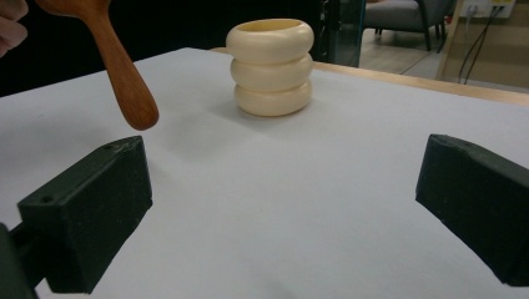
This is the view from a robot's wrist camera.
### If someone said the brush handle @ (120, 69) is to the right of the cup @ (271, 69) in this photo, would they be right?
no

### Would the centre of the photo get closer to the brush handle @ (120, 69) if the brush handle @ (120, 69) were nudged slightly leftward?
no

